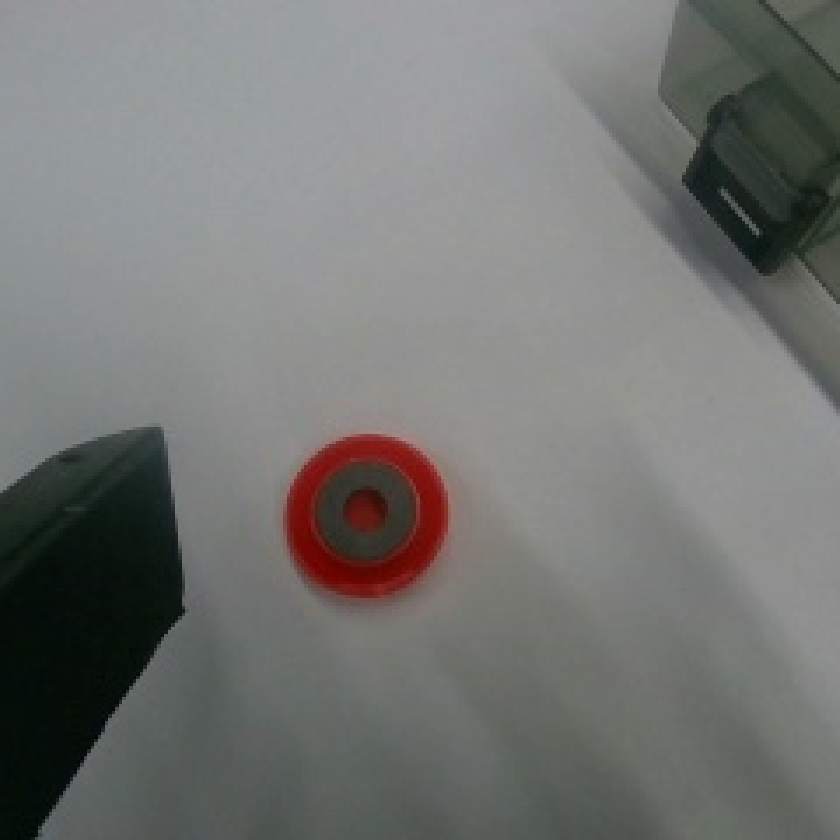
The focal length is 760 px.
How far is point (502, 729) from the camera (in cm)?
13.1
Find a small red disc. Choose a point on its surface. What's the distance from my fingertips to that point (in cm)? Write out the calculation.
Where the fingertips would meet: pixel (534, 463), depth ≈ 11.2 cm
Small red disc: pixel (365, 502), depth ≈ 13.7 cm
Ahead = object depth - fingertip depth = 13.7 - 11.2 = 2.5 cm
Right of the fingertips ≈ -2.8 cm
Down from the fingertips ≈ 0.8 cm
Total distance = √(ahead² + right² + down²) = √(2.5² + (-2.8)² + 0.8²) = 3.8 cm
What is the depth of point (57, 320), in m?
0.157
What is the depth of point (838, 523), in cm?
13.9
